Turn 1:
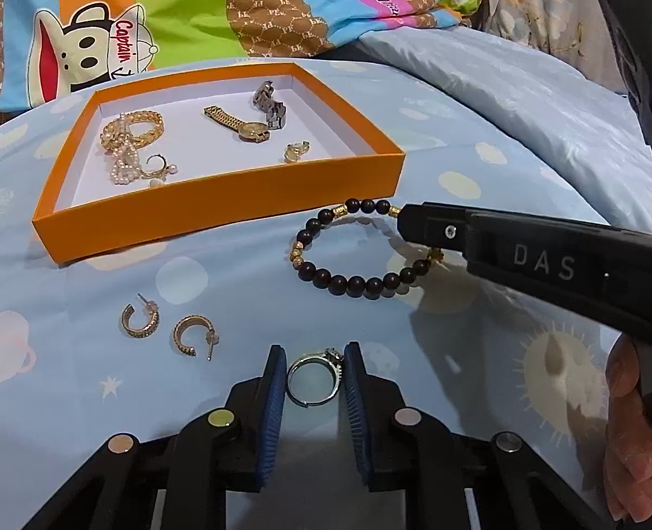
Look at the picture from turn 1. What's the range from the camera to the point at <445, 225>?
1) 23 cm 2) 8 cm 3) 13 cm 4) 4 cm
3

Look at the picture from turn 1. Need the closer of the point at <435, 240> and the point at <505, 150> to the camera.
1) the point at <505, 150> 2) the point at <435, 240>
2

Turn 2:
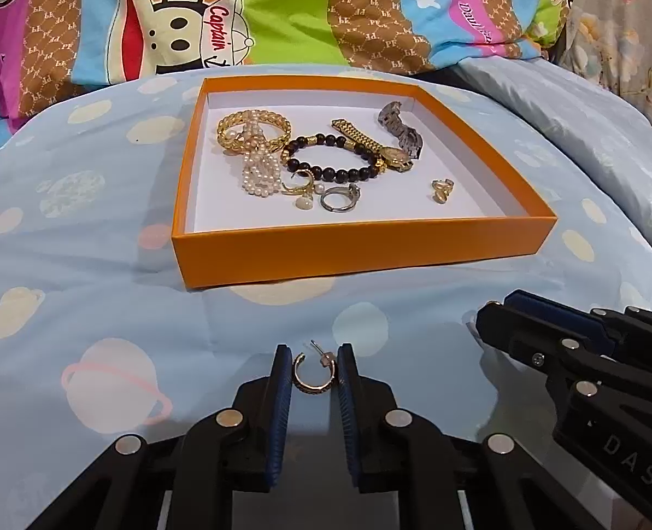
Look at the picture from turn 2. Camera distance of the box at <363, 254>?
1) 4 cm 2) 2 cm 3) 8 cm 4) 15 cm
4

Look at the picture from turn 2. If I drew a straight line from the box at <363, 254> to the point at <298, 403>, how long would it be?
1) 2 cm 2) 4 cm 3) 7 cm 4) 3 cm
3

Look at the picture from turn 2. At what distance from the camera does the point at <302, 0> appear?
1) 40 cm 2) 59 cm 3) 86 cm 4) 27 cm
1

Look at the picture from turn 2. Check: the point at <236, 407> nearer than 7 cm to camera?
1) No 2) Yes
1

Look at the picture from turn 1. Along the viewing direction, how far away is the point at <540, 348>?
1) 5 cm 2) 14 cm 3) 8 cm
2

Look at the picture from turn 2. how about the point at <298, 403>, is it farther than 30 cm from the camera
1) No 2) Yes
1

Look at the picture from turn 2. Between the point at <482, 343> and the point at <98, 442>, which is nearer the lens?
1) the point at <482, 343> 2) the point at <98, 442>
2

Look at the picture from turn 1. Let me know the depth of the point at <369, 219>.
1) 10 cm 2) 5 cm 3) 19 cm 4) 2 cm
3

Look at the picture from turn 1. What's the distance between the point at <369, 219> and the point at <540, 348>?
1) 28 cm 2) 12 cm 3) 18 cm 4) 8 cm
2

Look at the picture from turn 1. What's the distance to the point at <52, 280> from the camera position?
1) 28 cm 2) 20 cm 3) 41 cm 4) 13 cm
4

